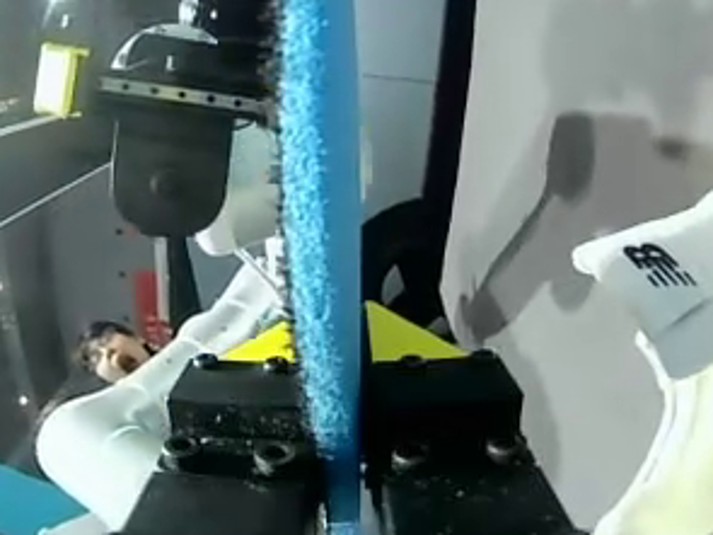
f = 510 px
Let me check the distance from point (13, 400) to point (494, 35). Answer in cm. 665.3 cm
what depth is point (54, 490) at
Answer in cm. 221.4 cm
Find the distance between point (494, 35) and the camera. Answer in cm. 74.8 cm
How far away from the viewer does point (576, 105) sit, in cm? 48.5 cm
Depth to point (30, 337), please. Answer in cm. 542.6 cm
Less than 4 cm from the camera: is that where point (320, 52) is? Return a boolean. False
